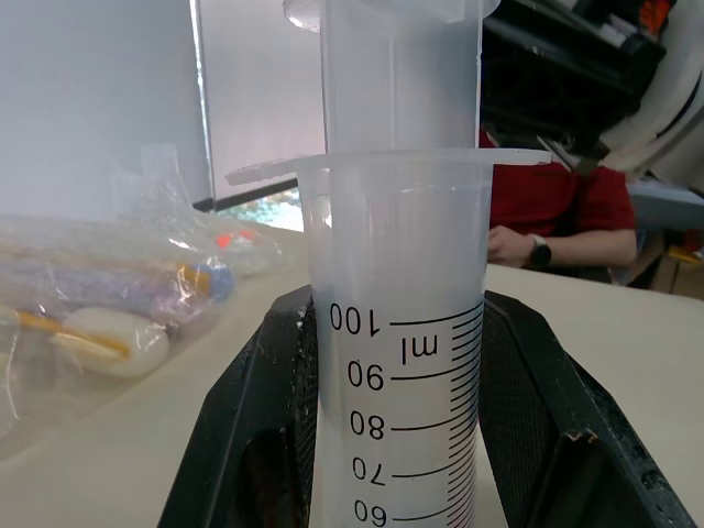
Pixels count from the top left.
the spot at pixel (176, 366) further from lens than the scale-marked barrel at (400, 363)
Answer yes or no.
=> Yes
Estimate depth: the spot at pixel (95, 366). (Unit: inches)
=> I'd say 11.2 inches.
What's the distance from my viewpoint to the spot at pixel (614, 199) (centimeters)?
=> The depth is 88.7 centimeters.
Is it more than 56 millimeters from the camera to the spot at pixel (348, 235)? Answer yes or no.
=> Yes
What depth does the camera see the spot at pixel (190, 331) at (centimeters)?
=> 35.4 centimeters, roughly.
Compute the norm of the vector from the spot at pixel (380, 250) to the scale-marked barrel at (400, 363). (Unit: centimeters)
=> About 2.0 centimeters apart.
